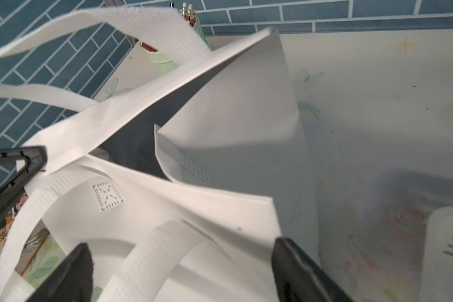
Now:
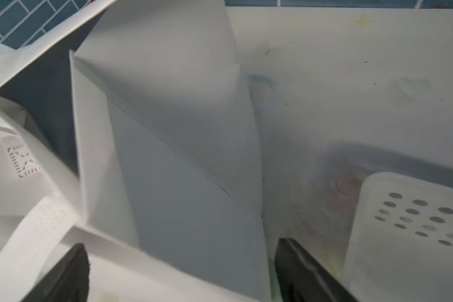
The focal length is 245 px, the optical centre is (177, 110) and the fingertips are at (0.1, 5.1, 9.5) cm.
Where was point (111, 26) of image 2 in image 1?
[190, 99]
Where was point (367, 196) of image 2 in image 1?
[435, 231]
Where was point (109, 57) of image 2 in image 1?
[185, 126]
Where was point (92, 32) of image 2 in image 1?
[177, 112]
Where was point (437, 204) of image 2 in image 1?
out of view
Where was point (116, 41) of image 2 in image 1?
[193, 112]
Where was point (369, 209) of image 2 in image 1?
[437, 244]
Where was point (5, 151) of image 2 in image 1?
[91, 187]
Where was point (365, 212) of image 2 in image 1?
[434, 247]
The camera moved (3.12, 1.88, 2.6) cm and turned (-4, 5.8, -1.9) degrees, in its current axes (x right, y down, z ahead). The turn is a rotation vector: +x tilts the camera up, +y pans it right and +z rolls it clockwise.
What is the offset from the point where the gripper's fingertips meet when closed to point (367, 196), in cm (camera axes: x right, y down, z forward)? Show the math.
Match in image 1: (435, 231)
Lens distortion: small, but non-square pixels can throw off triangulation
Depth ≈ 20.4 cm
Right of the camera ≈ 15.9 cm
Down from the camera ≈ 6.7 cm
Offset = (right, down, depth) - fingertips = (15.9, 6.7, 20.4) - (0.1, 5.1, 9.5) = (15.8, 1.6, 10.9) cm
Would the fingertips close on that exact spot? no
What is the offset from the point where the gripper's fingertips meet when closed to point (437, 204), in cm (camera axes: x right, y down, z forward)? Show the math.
Match in image 1: out of view, so can't triangulate
Depth ≈ 18.5 cm
Right of the camera ≈ 19.7 cm
Down from the camera ≈ 6.6 cm
Offset = (right, down, depth) - fingertips = (19.7, 6.6, 18.5) - (0.1, 5.1, 9.5) = (19.6, 1.5, 9.0) cm
Would the fingertips close on that exact spot? no
